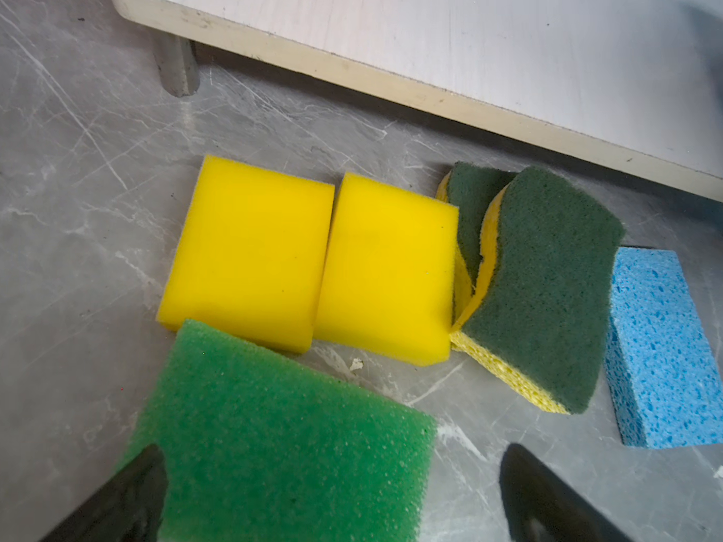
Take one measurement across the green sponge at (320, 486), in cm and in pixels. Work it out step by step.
Physical size ~ 11.4 cm
Edge pixels: (141, 414), (418, 525)
Size in pixels = sqrt((418 - 141)**2 + (525 - 414)**2) = 298 px
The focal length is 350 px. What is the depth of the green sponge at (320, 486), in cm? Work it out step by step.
Distance = focal length * physical size / size in pixels = 350 * 11.4 / 298 = 13.4 cm
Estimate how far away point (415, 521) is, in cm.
13.7
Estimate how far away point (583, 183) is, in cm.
27.9
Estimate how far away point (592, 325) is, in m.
0.175
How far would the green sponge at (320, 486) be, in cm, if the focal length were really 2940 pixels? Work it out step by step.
Distance = focal length * physical size / size in pixels = 2940 * 11.4 / 298 = 112.5 cm
